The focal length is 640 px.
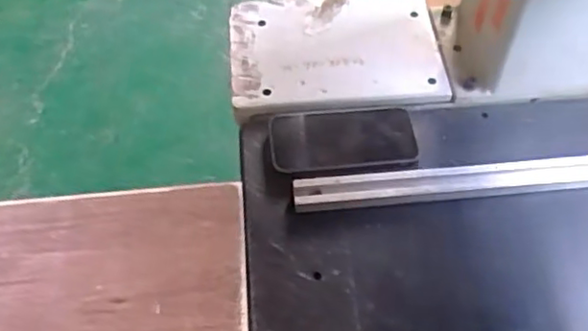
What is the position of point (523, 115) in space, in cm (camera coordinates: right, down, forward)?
(26.1, -5.7, 70.9)

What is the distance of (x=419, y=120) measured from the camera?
71.4 cm

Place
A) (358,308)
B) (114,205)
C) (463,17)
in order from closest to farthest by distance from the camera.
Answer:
(358,308), (114,205), (463,17)

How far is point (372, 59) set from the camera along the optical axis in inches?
28.98

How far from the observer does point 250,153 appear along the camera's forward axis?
27.04 inches

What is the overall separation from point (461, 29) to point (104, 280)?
19.48 inches

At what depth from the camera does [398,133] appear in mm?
697

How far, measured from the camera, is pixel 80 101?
5.780 feet

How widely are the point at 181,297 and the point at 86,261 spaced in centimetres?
10.1

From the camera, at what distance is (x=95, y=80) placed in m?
1.804

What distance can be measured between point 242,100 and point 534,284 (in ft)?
1.169

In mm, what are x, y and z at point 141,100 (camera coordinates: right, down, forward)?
(-400, -176, 1737)

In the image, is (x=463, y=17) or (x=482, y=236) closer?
(x=482, y=236)

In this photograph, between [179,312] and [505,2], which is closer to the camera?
[179,312]

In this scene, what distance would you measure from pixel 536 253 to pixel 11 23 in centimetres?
164.4

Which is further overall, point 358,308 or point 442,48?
point 442,48

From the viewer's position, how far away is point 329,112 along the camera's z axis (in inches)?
27.61

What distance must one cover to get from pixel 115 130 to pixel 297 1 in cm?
103.6

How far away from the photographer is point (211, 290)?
0.609m

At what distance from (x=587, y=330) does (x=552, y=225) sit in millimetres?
109

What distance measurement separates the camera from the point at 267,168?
0.667 m

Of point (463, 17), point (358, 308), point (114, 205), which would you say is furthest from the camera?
point (463, 17)

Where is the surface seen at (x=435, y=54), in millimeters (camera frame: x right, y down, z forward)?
(169, -133, 748)
